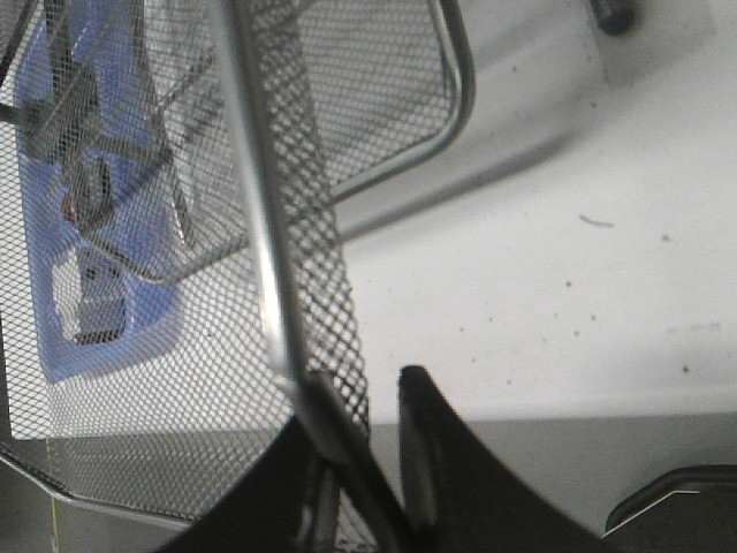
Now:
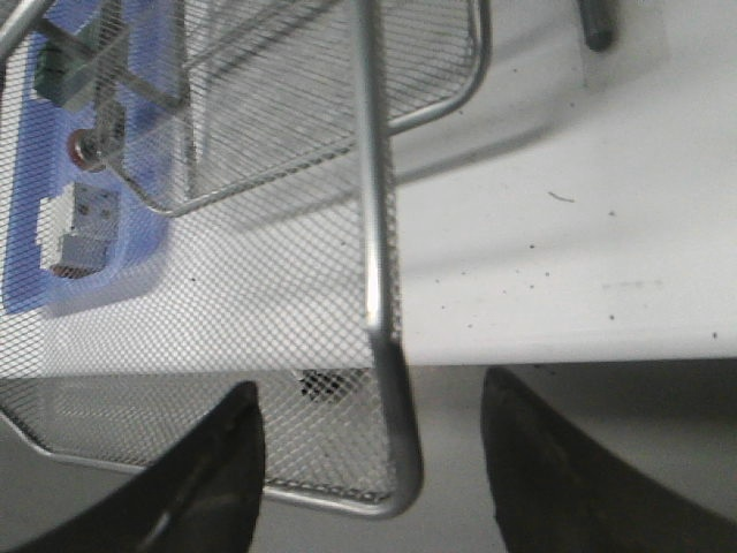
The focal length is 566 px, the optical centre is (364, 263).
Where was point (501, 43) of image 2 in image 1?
[491, 37]
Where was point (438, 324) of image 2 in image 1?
[473, 379]
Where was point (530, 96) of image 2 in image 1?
[538, 98]
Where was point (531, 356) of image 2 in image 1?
[589, 416]
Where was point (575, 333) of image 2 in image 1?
[639, 389]
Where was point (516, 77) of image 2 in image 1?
[518, 77]
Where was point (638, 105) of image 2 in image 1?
[678, 97]
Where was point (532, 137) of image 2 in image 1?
[549, 150]
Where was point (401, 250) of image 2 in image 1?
[418, 294]
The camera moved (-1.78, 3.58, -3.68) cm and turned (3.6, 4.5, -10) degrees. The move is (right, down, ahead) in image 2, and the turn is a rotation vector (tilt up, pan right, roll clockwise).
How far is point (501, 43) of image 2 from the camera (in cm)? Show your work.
Same point in image 1: (491, 37)
Lens distortion: small
Without the rotation = (491, 37) rotated by (-3.6, -4.5, 10) degrees = (476, 101)
Disparity in y = 101 − 43 = 58 px
Pixels from centre = 101 − 263 = -162 px
Depth = (focal length × move down − pixels from centre × move ahead) ÷ disparity = (566 × 3.58 − (-162) × (-3.68)) ÷ 58 = (2026.28 − 596.16) ÷ 58 = 1430.12 ÷ 58 = 24.7 cm
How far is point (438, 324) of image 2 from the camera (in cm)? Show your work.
Same point in image 1: (473, 379)
Lens distortion: small
Without the rotation = (473, 379) rotated by (-3.6, -4.5, 10) degrees = (404, 429)
Disparity in y = 429 − 324 = 105 px
Pixels from centre = 429 − 263 = 166 px
Depth = (focal length × move down − pixels from centre × move ahead) ÷ disparity = (566 × 3.58 − 166 × (-3.68)) ÷ 105 = (2026.28 − (-610.88)) ÷ 105 = 2637.16 ÷ 105 = 25.1 cm
